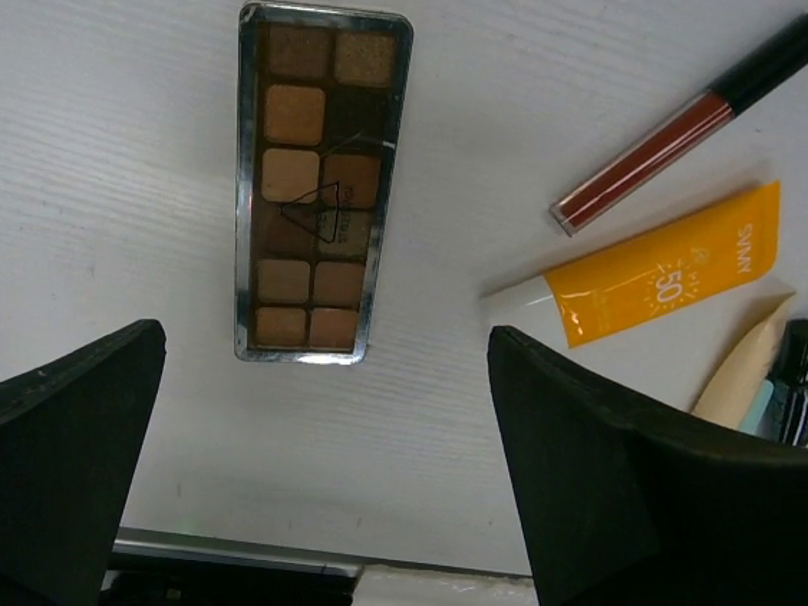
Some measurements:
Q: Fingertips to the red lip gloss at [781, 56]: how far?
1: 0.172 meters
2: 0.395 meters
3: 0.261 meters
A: 1
